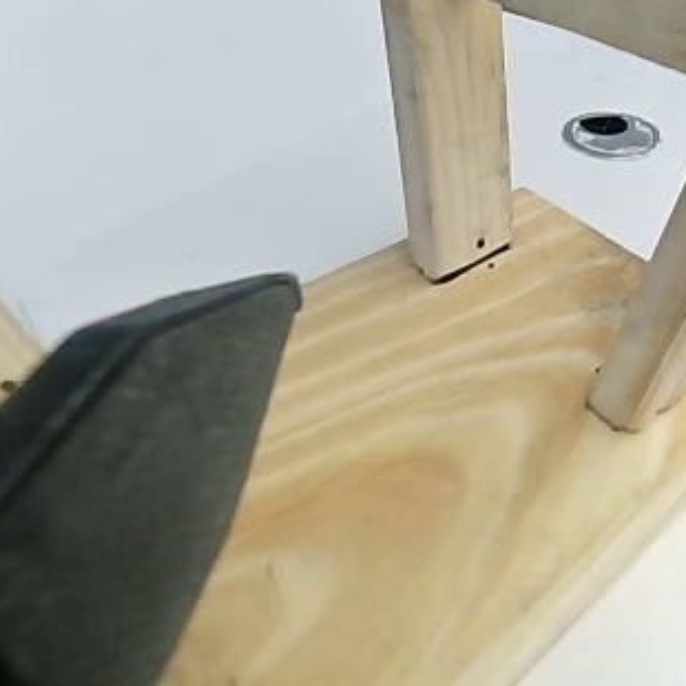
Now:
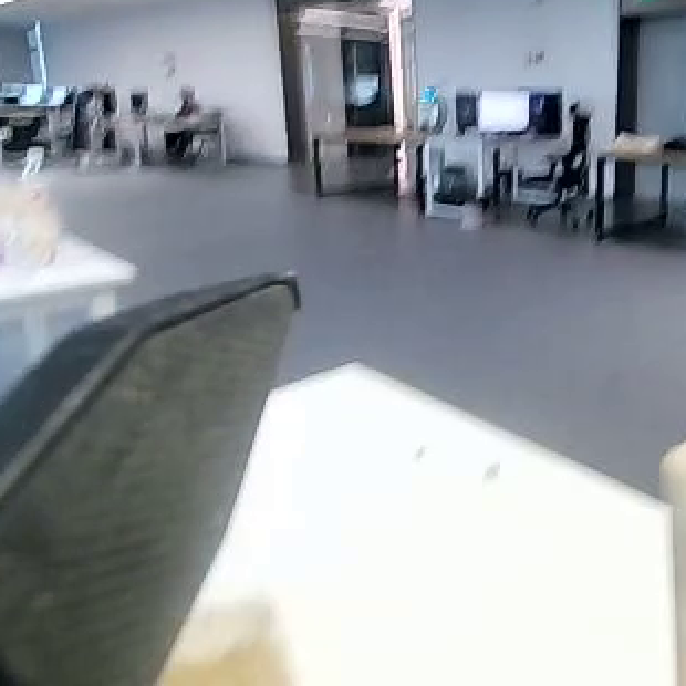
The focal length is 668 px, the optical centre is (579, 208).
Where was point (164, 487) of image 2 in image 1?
on the gripper
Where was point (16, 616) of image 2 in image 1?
on the gripper
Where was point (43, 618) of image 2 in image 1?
on the gripper
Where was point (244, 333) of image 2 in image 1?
on the gripper
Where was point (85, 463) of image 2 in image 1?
on the gripper
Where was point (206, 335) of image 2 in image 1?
on the gripper
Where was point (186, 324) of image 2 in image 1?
on the gripper
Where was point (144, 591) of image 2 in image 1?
on the gripper
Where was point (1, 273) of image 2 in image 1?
out of view
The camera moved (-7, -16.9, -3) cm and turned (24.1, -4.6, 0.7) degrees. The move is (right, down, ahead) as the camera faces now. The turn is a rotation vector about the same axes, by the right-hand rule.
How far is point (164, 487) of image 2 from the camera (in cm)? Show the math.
Same point in image 1: it moves with the camera, so can't triangulate
Depth by eye ≈ 6.9 cm
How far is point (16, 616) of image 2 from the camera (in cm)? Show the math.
Same point in image 1: it moves with the camera, so can't triangulate
Depth by eye ≈ 5.5 cm
